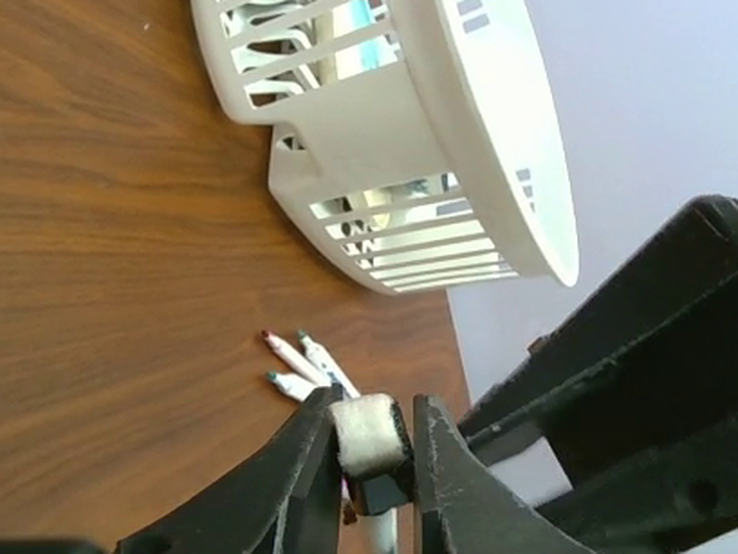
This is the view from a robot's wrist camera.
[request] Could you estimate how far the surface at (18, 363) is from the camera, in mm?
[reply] That's 269 millimetres.
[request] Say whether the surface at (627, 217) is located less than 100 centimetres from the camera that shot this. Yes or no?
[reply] Yes.
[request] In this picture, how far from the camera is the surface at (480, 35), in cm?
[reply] 68.6 centimetres.
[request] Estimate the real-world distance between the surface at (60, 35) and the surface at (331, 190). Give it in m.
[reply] I'd say 0.168 metres.
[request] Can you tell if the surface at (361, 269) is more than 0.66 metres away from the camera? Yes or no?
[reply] No.
